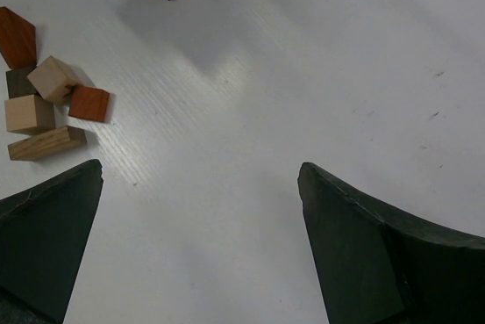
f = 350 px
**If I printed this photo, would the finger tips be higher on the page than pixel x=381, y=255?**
Yes.

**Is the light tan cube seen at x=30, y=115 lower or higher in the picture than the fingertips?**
Higher.

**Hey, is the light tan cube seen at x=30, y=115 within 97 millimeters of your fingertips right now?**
No.

